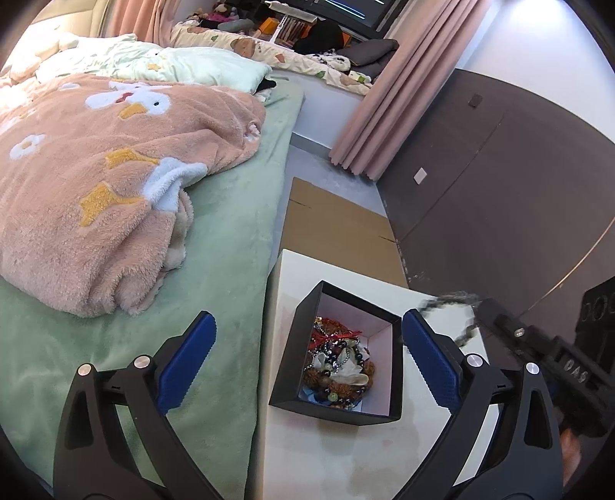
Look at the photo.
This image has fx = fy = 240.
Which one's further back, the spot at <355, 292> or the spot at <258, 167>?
The spot at <258, 167>.
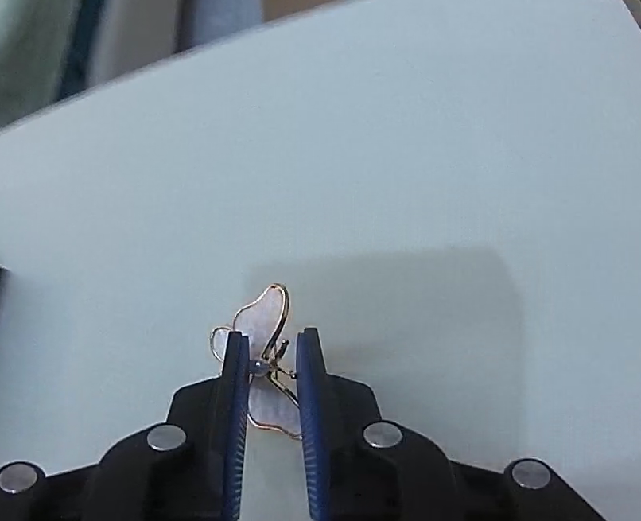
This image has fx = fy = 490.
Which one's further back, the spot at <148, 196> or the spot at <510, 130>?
The spot at <148, 196>.
